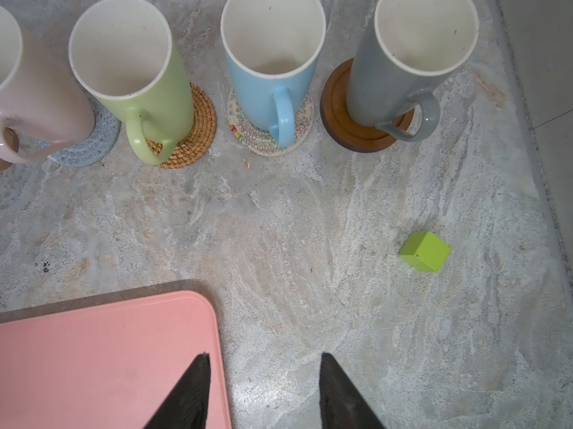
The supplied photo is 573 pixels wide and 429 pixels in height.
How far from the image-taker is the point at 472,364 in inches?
11.25

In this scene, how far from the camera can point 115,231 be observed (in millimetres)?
267

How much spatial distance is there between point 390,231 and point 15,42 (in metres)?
0.41

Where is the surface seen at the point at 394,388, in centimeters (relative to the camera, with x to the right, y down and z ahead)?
(11.8, 18.1, 27.3)

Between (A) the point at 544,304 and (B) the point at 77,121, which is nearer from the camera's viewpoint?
(B) the point at 77,121

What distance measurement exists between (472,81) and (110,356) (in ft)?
1.74

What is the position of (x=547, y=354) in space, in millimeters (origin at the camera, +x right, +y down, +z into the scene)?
(288, 147, 296)

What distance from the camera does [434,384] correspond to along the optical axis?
278 mm

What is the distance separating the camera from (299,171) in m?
0.30

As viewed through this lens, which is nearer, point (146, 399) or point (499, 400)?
point (146, 399)

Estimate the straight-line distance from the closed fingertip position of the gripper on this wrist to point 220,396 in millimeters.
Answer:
215

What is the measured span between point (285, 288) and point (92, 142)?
11.13 inches

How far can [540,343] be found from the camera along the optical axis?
0.30m

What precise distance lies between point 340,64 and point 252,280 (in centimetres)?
26.3

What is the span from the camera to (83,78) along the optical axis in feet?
0.59

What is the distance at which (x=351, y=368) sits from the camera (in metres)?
0.27

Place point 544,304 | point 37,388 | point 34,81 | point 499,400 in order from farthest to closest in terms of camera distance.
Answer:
point 544,304 → point 499,400 → point 37,388 → point 34,81

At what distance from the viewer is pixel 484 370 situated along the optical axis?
286mm

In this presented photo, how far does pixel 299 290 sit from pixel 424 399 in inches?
6.89

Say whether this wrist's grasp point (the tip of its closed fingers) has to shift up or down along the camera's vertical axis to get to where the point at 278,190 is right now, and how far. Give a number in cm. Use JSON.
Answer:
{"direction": "up", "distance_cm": 8.1}

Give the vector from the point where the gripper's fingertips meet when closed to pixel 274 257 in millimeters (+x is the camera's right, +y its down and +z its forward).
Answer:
(-7, -8, 188)

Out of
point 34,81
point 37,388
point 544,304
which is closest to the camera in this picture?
point 34,81

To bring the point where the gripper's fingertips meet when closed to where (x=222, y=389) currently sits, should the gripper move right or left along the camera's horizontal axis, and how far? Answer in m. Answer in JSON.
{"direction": "left", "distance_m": 0.061}

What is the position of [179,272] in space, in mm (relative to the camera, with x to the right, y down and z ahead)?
(-126, 64, 267)

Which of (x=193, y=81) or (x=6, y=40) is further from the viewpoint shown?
(x=193, y=81)

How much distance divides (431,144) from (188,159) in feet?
0.97

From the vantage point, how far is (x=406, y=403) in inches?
10.69
